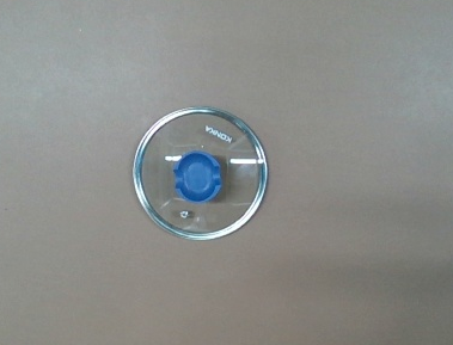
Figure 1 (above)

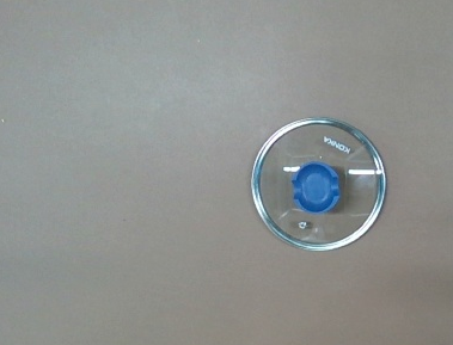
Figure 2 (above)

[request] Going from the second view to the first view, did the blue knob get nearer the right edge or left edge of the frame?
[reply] Left edge.
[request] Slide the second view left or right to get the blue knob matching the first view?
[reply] Left.
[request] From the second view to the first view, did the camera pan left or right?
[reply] Right.
